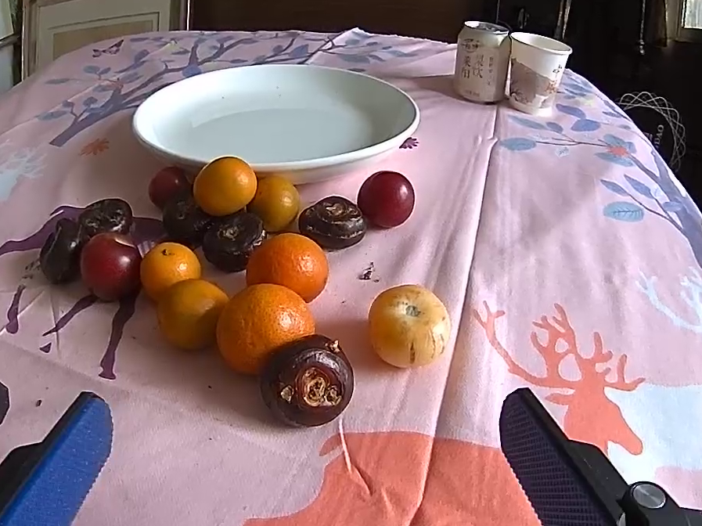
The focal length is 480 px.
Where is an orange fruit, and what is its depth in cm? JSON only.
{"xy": [264, 318], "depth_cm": 21.6}
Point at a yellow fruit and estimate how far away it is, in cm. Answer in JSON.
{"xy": [407, 321], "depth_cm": 22.7}
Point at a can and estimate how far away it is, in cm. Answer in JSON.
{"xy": [481, 70], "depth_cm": 49.8}
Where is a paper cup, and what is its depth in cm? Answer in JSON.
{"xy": [538, 59], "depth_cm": 45.1}
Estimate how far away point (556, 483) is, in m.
0.080
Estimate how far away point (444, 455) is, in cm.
19.8
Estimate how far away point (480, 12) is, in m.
1.122
